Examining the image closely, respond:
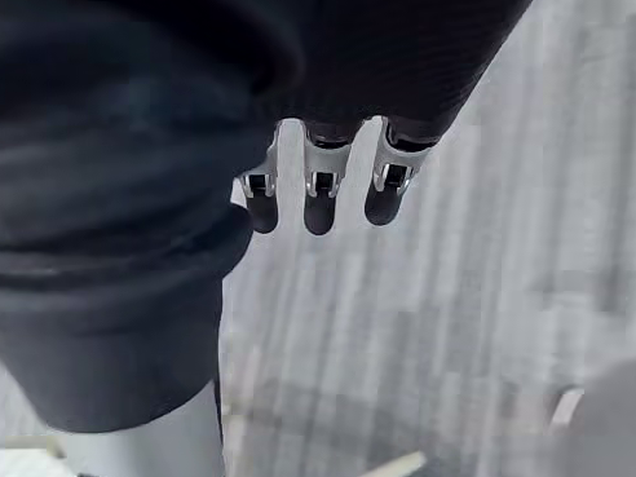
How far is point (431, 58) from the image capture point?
0.233 feet

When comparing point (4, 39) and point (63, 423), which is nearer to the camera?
point (4, 39)

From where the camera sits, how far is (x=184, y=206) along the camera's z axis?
55mm

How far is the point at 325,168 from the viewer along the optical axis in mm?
160

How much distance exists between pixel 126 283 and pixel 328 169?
0.118 metres

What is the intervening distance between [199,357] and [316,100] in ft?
0.178

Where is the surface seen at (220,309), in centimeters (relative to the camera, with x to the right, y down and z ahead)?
(-1.8, 1.3, 7.1)

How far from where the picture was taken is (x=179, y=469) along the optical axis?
2.87 inches

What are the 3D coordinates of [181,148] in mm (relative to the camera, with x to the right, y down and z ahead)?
(-17, -11, 50)

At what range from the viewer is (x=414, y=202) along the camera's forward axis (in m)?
0.762

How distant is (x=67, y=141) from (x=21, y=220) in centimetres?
1.1

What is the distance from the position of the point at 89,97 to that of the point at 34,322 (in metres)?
0.030

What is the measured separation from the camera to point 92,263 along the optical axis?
5.0 cm

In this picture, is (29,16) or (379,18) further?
(379,18)

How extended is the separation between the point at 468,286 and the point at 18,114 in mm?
700

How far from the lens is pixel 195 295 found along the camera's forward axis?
6.0 cm

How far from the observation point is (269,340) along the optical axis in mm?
860

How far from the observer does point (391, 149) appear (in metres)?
0.135

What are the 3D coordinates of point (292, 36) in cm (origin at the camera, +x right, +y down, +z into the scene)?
(-0.3, -2.7, 5.4)
